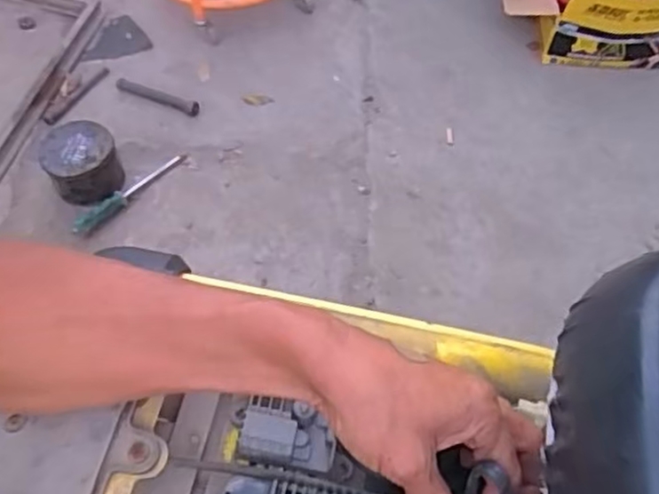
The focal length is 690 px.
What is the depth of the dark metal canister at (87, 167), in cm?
122.4
